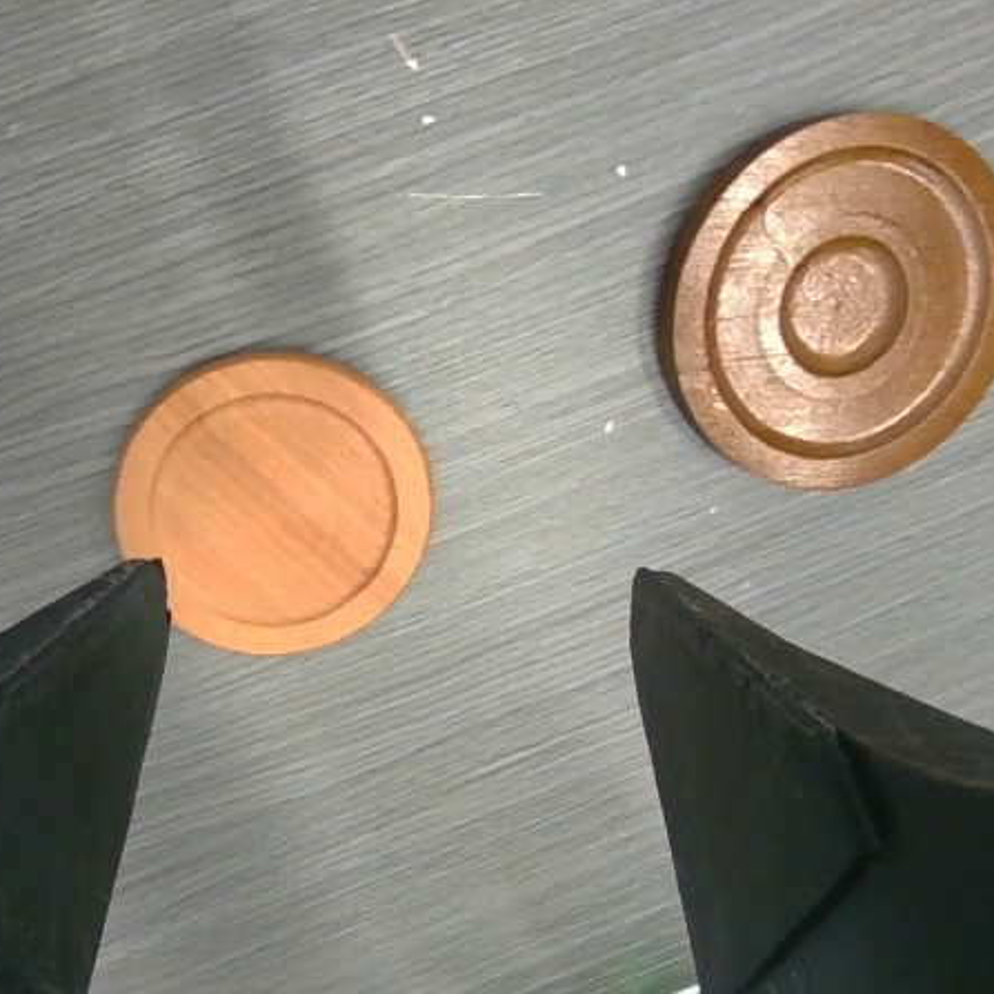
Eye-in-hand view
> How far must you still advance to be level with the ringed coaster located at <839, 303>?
Roughly 5.3 in ahead of the tips.
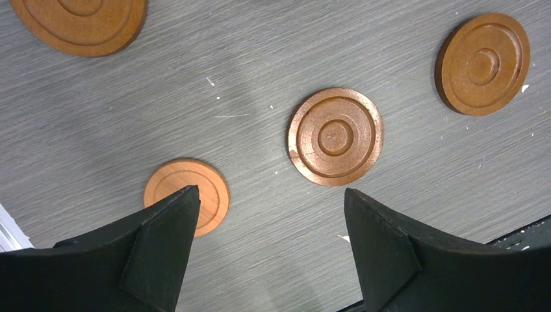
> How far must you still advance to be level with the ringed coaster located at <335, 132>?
Roughly 5.4 in ahead of the tips.
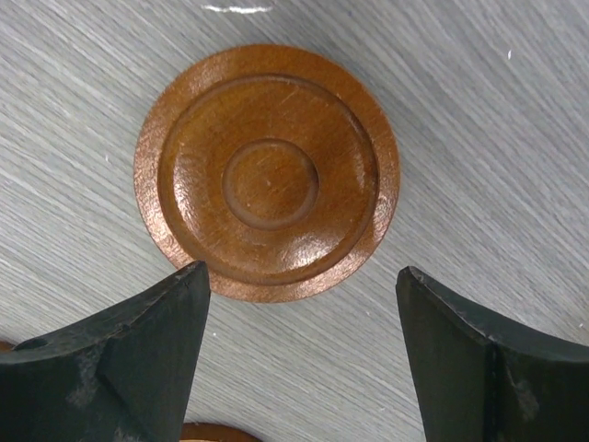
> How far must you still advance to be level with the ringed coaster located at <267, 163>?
Roughly 1.8 in ahead of the tips.
